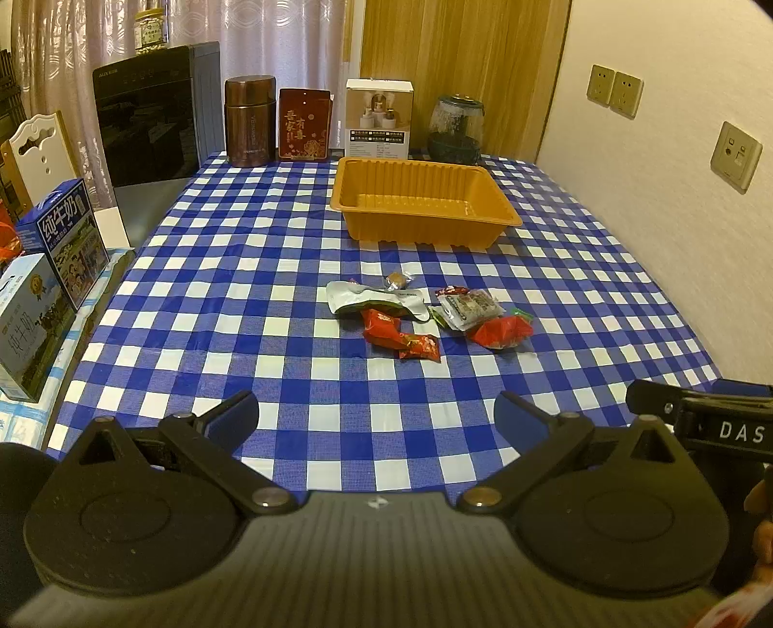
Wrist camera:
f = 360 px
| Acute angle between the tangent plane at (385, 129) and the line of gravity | 4° |
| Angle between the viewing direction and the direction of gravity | 46° |
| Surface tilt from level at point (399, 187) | 75° |
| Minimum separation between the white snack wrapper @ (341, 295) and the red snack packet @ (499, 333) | 1.9 in |
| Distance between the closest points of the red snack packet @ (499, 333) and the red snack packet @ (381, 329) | 3.0 in |
